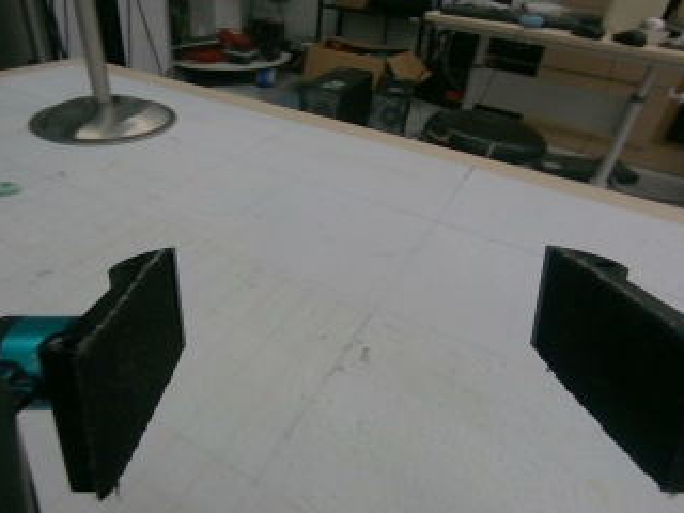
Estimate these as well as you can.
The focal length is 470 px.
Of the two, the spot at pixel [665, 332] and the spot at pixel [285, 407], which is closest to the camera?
The spot at pixel [665, 332]

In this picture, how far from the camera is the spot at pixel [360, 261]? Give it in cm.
31.8 cm

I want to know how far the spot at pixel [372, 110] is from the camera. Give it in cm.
189.3 cm

